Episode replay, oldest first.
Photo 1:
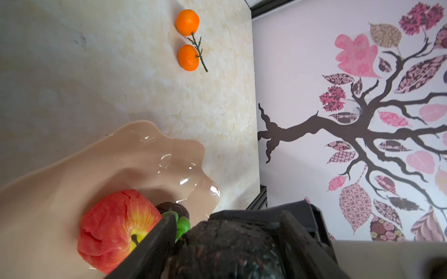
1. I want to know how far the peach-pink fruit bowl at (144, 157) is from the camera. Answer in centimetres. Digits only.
19.9
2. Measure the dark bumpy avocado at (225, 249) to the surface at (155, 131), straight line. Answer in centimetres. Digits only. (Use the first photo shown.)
14.5
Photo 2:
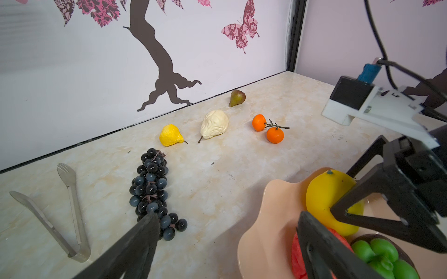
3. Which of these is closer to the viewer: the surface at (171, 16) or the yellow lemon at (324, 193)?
yellow lemon at (324, 193)
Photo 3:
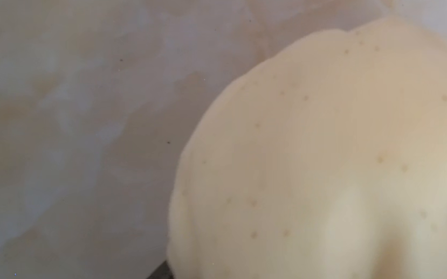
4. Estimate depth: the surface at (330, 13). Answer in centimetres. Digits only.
10.3
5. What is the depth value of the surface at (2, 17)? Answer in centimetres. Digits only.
12.2
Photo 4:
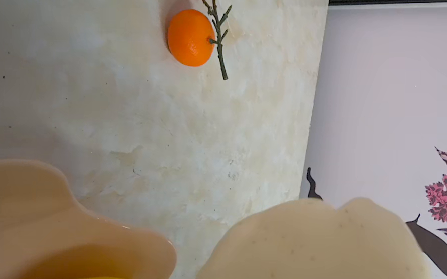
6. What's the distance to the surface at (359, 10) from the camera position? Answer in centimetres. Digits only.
71.4
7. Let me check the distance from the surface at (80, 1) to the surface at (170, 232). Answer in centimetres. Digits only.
18.5
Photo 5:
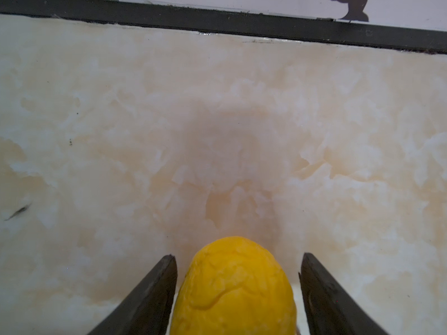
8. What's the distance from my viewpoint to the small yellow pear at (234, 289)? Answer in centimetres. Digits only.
6.8
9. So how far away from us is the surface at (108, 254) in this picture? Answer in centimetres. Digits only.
11.6
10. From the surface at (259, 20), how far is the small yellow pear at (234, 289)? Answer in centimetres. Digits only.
18.1
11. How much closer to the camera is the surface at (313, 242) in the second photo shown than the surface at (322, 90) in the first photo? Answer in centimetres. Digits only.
50.7
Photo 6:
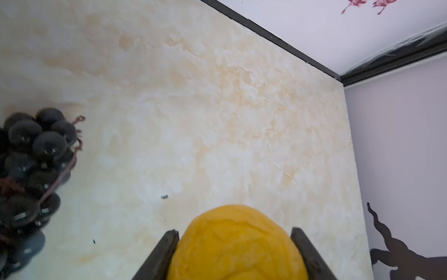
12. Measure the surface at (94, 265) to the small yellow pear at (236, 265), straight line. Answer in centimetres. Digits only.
20.0
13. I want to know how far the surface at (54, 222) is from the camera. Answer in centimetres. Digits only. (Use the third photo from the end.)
17.5
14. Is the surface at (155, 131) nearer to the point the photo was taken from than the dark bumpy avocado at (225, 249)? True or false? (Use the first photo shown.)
False.
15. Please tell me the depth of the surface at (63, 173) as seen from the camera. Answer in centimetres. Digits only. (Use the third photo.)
12.2
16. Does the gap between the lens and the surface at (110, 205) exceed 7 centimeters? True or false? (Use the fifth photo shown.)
True.
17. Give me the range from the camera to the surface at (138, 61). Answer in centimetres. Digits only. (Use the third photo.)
11.6
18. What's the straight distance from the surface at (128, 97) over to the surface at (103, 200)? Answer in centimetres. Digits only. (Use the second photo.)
32.1
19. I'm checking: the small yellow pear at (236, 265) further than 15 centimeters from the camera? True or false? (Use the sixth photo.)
False.
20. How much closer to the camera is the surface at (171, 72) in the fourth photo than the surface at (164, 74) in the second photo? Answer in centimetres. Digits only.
24.6
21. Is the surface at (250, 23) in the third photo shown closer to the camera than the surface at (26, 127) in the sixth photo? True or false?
True.
